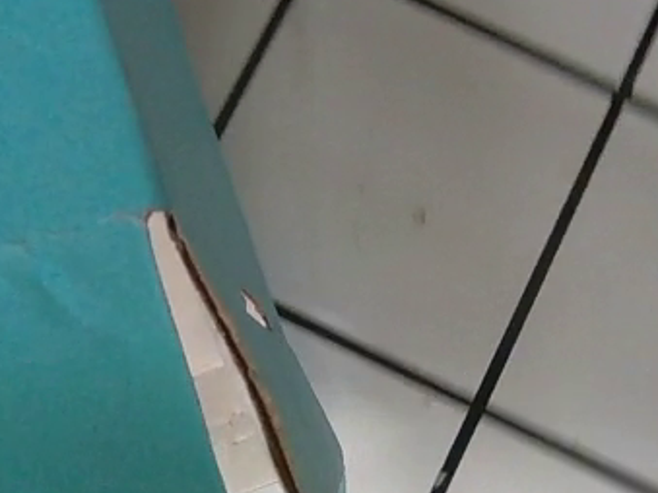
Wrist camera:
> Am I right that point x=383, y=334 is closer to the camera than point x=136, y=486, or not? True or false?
False.
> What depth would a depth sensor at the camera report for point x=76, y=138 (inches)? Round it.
3 inches.
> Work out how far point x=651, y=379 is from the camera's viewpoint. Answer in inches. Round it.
8 inches.
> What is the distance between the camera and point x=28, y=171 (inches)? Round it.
3 inches.
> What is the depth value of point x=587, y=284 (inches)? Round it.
9 inches.
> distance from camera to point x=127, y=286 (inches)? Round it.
3 inches.
